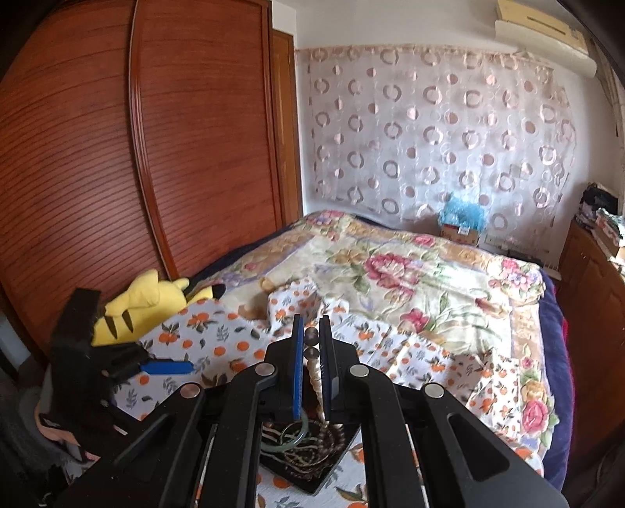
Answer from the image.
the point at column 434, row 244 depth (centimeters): 113.1
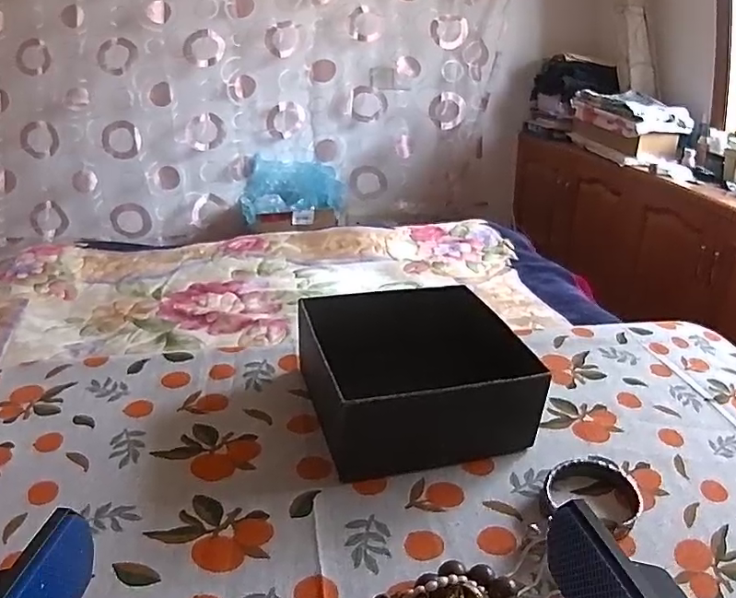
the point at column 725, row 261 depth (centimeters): 134.7
